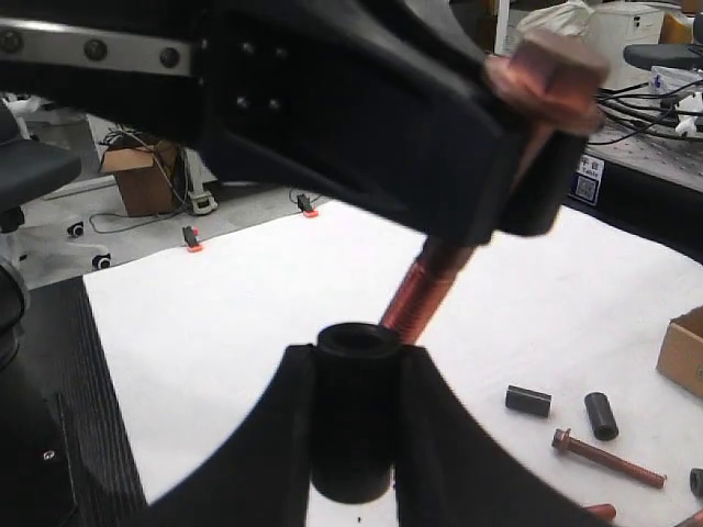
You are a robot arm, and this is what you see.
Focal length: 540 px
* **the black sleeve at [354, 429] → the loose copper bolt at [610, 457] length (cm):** 35.8
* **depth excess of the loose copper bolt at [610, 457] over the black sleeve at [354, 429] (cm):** 28.3
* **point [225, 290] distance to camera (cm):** 62.4
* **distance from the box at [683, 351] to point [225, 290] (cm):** 46.0
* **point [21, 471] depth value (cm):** 39.0
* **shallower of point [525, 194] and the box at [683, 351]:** point [525, 194]
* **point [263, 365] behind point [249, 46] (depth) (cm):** 37.3
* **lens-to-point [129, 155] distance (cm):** 248.9
